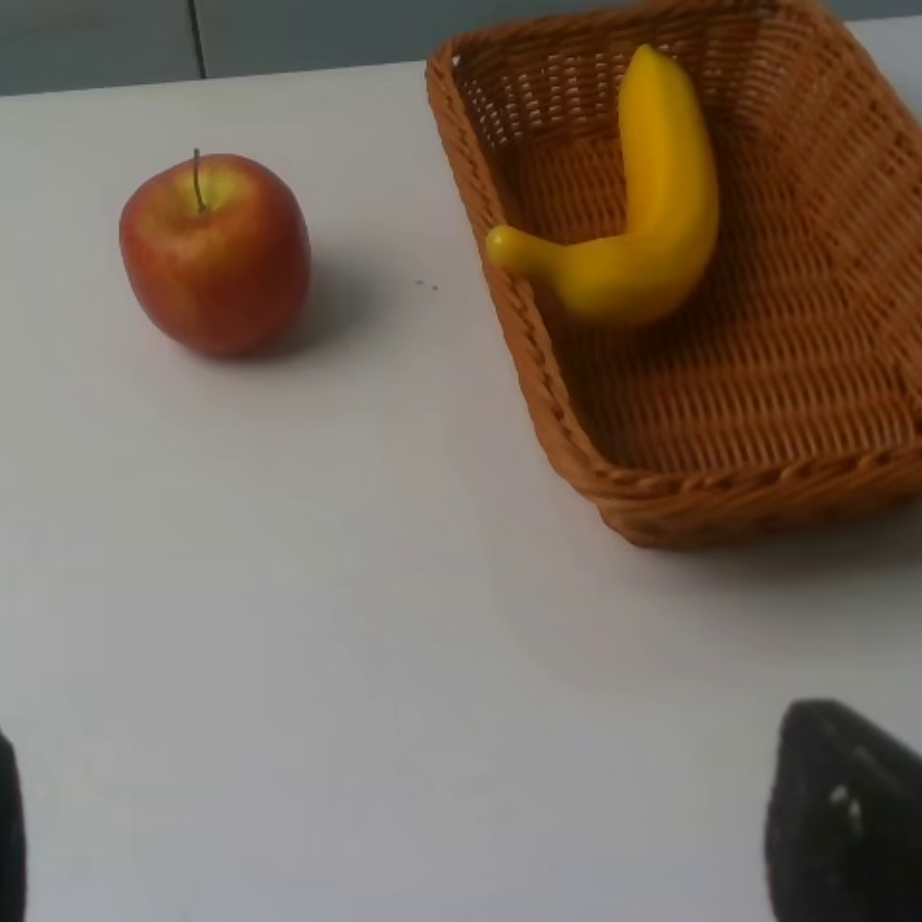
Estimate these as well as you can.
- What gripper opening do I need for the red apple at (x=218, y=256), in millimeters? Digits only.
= 77
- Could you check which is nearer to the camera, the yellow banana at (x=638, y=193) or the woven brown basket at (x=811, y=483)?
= woven brown basket
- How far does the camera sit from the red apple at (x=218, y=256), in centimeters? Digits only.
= 46.2
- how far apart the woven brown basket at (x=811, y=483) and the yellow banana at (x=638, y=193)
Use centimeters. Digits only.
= 17.4
